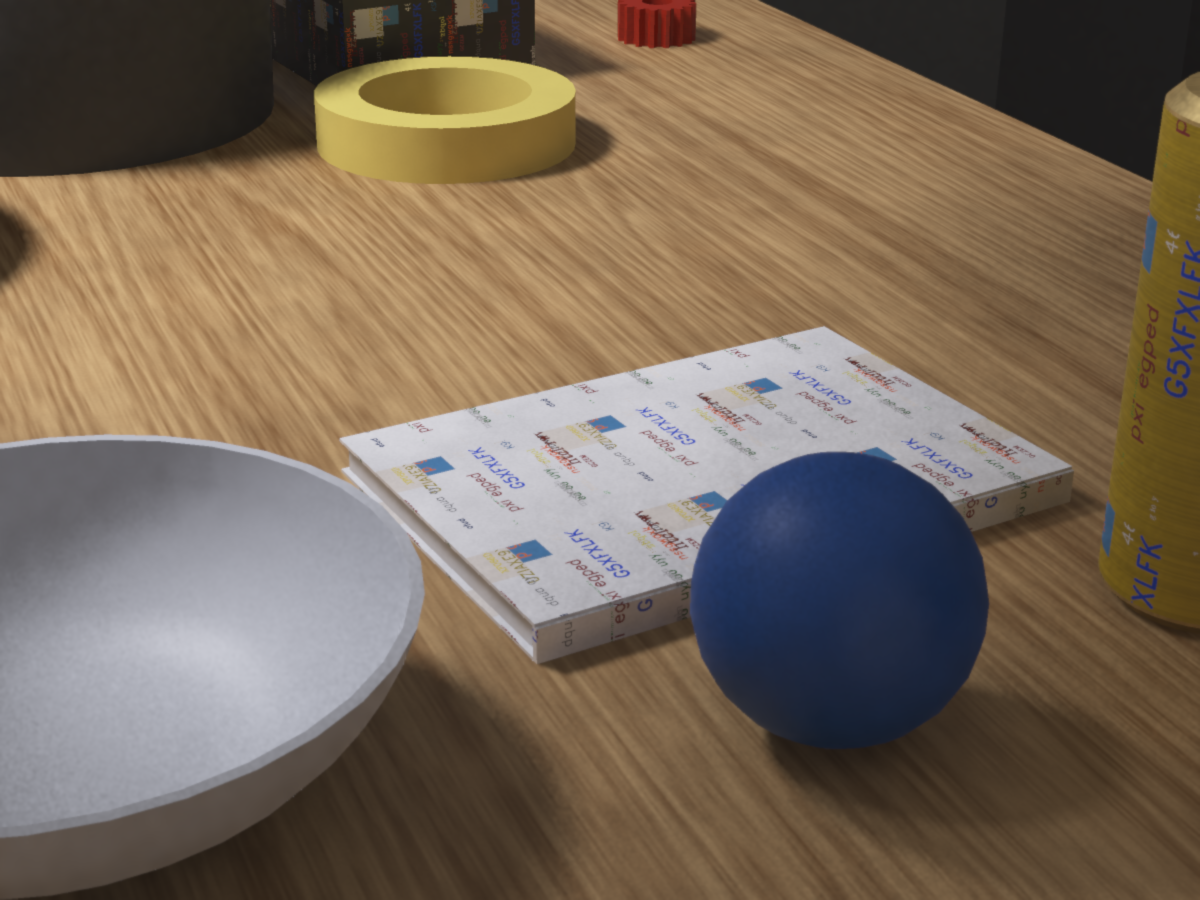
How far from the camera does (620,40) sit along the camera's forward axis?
1013mm

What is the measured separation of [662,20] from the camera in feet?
3.270

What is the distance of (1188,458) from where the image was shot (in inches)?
18.15

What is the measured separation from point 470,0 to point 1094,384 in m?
0.412

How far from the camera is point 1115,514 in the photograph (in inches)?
19.19

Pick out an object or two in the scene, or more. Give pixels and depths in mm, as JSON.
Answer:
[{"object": "gear", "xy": [656, 22], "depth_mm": 997}]

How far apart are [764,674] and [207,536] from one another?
0.151 m

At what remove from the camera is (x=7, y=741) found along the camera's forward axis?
1.408 feet

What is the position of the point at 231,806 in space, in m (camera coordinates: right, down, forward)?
(-0.069, 0.067, 0.357)

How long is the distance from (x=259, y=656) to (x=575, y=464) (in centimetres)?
12.3

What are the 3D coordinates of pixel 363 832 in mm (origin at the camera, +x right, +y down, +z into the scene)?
(-50, 82, 407)

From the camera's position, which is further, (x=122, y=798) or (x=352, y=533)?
(x=352, y=533)

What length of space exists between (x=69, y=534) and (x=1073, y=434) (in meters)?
0.300

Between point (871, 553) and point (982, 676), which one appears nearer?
point (871, 553)

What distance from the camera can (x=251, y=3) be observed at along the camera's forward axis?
842 millimetres

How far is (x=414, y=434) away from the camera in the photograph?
55.7 centimetres

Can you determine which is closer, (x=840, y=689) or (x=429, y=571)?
(x=840, y=689)

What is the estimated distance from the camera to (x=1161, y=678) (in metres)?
0.464
